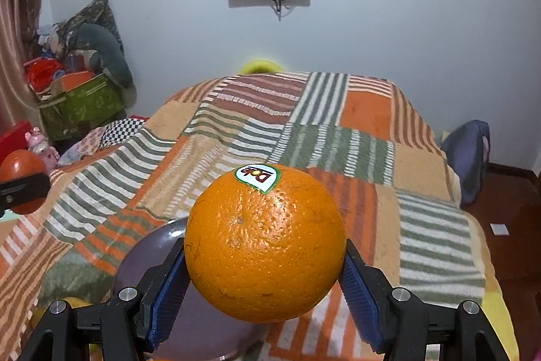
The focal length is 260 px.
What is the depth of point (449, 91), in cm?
108.0
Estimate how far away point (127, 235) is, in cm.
30.7
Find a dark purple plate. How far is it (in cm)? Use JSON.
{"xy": [203, 337], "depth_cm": 20.4}
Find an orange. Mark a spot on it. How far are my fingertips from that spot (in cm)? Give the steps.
Where the fingertips would meet: pixel (264, 251), depth ≈ 12.9 cm
Orange: pixel (264, 244), depth ≈ 7.9 cm
Ahead = object depth − fingertip depth = 7.9 − 12.9 = -5.0 cm
Right of the fingertips ≈ 0.0 cm
Down from the fingertips ≈ -1.6 cm
Straight-line distance = √(ahead² + right² + down²) = √((-5.0)² + 0.0² + (-1.6)²) = 5.2 cm
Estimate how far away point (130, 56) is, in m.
1.350
